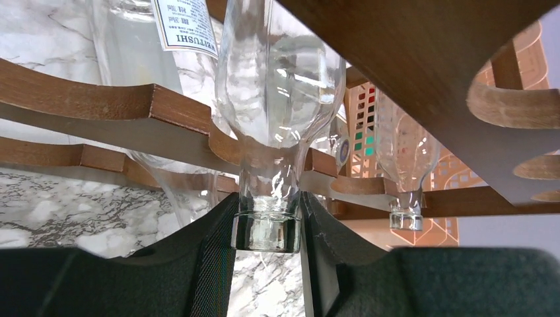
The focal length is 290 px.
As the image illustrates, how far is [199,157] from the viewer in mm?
135

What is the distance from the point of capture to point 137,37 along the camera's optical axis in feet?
0.811

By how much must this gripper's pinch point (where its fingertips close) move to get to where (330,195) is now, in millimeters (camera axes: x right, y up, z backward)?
(44, -7, -70)

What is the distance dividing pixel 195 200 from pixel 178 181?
0.020 m

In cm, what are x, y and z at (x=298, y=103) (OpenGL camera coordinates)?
(0.6, 2.4, -11.8)

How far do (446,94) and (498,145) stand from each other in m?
0.056

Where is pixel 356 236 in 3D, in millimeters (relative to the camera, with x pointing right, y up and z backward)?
(23, -23, -87)

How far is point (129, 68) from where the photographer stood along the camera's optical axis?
24.0 centimetres

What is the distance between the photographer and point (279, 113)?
0.117 metres

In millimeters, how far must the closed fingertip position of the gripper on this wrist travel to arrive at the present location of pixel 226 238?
43

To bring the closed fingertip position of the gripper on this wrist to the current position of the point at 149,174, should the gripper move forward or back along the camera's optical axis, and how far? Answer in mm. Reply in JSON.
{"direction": "forward", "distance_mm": 67}

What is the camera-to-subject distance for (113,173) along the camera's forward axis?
7.71 inches

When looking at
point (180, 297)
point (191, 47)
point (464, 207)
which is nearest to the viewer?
point (180, 297)

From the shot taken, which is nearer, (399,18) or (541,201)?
(399,18)

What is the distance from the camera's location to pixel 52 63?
210 mm

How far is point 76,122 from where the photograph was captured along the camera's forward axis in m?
0.102

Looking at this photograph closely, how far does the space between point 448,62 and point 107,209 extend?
0.242m

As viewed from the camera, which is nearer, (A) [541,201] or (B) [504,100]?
(B) [504,100]

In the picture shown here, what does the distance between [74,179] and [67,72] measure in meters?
0.083

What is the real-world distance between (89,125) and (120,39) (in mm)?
172

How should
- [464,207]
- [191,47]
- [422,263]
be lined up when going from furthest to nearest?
[464,207] > [191,47] > [422,263]

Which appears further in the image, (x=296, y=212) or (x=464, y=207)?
(x=464, y=207)

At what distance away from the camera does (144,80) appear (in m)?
0.248

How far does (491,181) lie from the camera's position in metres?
0.161

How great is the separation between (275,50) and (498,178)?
5.48 inches

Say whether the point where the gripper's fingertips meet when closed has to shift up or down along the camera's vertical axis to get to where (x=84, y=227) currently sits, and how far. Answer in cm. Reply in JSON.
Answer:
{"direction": "down", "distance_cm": 2.9}

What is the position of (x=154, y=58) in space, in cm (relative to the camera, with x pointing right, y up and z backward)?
(-11.6, 9.3, -25.6)
